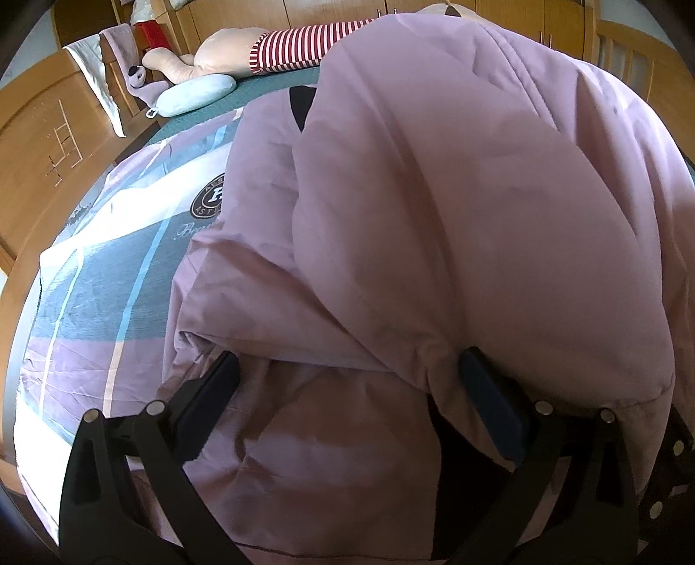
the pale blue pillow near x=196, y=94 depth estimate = 519 mm.
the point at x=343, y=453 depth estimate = 80 mm.
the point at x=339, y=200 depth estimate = 100 mm.
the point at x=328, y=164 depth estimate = 103 mm.
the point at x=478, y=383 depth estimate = 83 mm.
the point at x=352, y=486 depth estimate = 71 mm.
